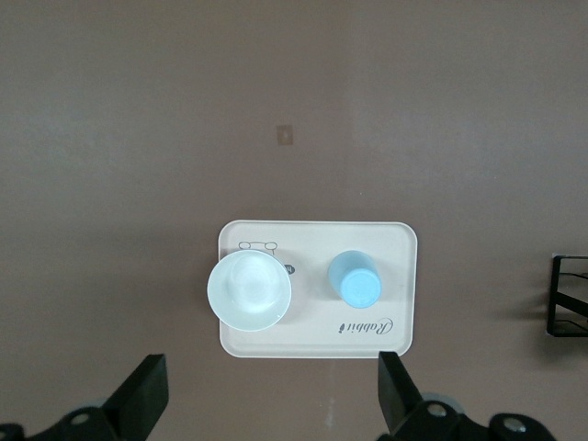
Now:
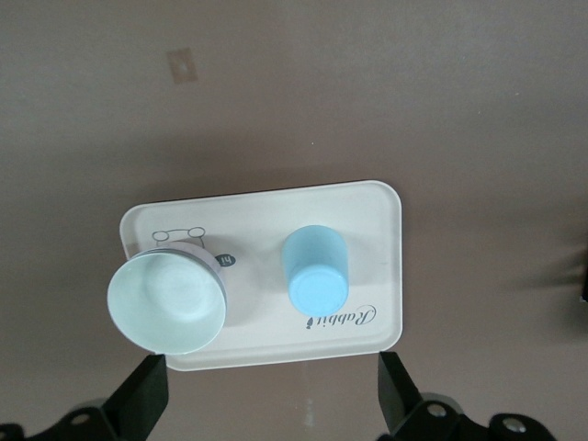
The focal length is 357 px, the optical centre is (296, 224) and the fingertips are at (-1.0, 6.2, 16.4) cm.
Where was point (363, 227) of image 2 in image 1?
[389, 256]
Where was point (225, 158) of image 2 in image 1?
[301, 196]
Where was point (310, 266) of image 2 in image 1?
[356, 269]
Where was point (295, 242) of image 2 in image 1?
[342, 258]
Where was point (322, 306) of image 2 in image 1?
[361, 299]
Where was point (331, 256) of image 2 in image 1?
[368, 267]
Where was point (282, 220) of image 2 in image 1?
[333, 243]
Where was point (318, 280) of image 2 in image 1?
[361, 279]
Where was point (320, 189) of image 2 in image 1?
[362, 224]
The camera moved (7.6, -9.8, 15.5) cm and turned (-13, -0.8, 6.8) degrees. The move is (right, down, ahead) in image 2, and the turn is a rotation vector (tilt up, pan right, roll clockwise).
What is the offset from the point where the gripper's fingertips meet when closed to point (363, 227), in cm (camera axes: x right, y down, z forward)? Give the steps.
In image 1: (389, 256)
Lens distortion: small
Without the rotation = (389, 256) rotated by (13, 0.8, -6.8) degrees = (394, 163)
Disparity in y = 163 - 227 = -64 px
Pixels from centre = 163 - 224 = -61 px
Depth = (focal length × move down - pixels from centre × move ahead) / disparity = (357 × (-9.8) - (-61) × 15.5) / (-64) = (-3498.6 - (-945.5)) / (-64) = -2553.1 / (-64) = 39.9 cm
Right of the camera = (x - centre x) × depth / focal length = (363 - 296) × 39.9 / 357 = 7.5 cm
Down from the camera = (y - centre y) × depth / focal length = (227 - 224) × 39.9 / 357 = 0.3 cm
Offset = (right, down, depth) - fingertips = (7.5, 0.3, 39.9) - (-1.0, 6.2, 16.4) = (8.5, -5.9, 23.5) cm
Between the fingers? no
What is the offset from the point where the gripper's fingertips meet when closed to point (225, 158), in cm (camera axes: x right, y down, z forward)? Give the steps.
In image 1: (301, 196)
Lens distortion: small
Without the rotation = (301, 196) rotated by (13, 0.8, -6.8) degrees = (298, 111)
Disparity in x = 298 - 225 = 73 px
Pixels from centre = 298 - 296 = 2 px
Depth = (focal length × move right - pixels from centre × move ahead) / disparity = (357 × 7.6 - 2 × 15.5) / 73 = (2713.2 - 31) / 73 = 2682.2 / 73 = 36.7 cm
Right of the camera = (x - centre x) × depth / focal length = (225 - 296) × 36.7 / 357 = -7.3 cm
Down from the camera = (y - centre y) × depth / focal length = (158 - 224) × 36.7 / 357 = -6.8 cm
Offset = (right, down, depth) - fingertips = (-7.3, -6.8, 36.7) - (-1.0, 6.2, 16.4) = (-6.3, -13.0, 20.3) cm
Between the fingers? no
